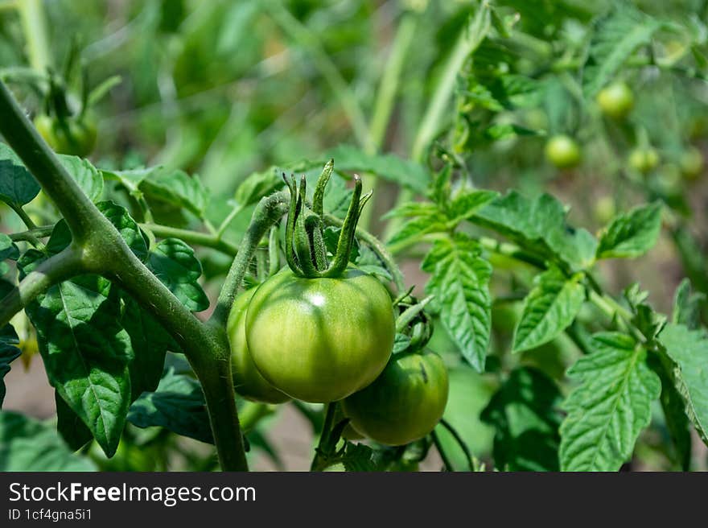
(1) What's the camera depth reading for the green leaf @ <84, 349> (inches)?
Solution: 18.8 inches.
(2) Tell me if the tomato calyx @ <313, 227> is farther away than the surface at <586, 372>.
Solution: No.
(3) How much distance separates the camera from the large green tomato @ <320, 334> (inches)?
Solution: 18.5 inches.
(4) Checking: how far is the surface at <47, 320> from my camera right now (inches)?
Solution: 18.6 inches.
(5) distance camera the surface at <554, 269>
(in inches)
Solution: 25.2 inches.
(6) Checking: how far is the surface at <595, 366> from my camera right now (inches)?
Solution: 23.4 inches.
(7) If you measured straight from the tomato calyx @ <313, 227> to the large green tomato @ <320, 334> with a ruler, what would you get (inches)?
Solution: 1.7 inches.
